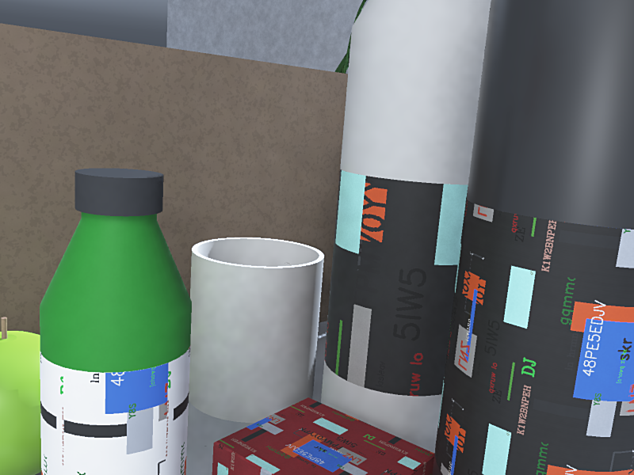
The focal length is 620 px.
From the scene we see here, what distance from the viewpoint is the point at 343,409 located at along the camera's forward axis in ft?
1.142

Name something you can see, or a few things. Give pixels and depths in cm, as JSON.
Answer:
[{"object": "mug", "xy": [253, 326], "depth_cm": 35.8}, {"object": "bottle", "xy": [116, 337], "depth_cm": 20.4}]

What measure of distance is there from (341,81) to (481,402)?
1.136 ft

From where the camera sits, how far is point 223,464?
0.948ft

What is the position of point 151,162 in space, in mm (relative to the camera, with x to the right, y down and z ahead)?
(-111, -50, 413)

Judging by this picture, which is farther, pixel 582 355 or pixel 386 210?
pixel 386 210

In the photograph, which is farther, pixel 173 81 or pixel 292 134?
pixel 292 134

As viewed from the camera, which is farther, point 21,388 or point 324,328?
point 324,328

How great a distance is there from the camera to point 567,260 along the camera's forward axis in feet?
0.687

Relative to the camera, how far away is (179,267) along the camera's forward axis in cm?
44.4

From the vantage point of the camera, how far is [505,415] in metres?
0.228

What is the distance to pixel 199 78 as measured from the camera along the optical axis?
1.395 ft

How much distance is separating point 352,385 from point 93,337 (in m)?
0.174

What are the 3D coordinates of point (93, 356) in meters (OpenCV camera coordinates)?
(-0.074, 0.040, 0.204)

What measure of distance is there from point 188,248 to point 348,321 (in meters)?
0.158

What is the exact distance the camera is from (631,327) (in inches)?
8.28

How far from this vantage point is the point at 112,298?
0.672ft
